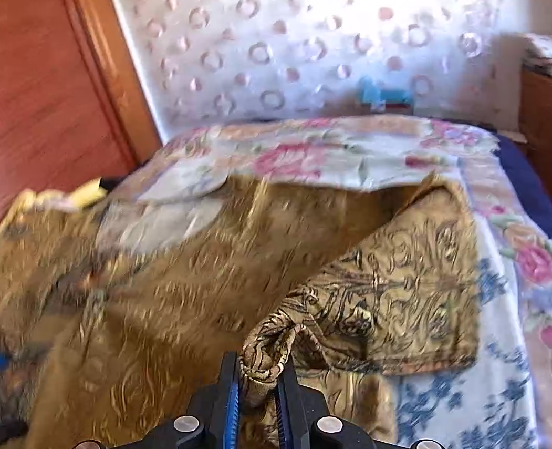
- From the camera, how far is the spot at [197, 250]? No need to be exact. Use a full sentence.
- The z-distance from the camera to the spot at [197, 250] is 29 centimetres.
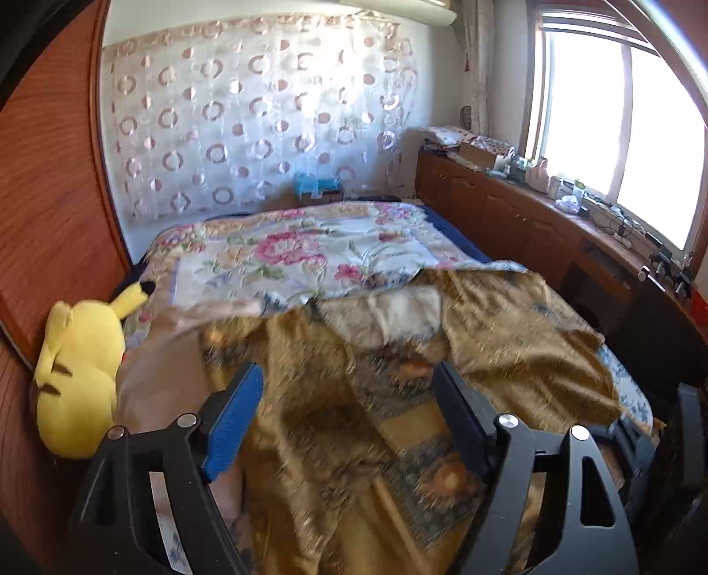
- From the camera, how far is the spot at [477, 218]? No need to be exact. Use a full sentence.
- The z-distance from the camera to the spot at [477, 218] is 147 centimetres.
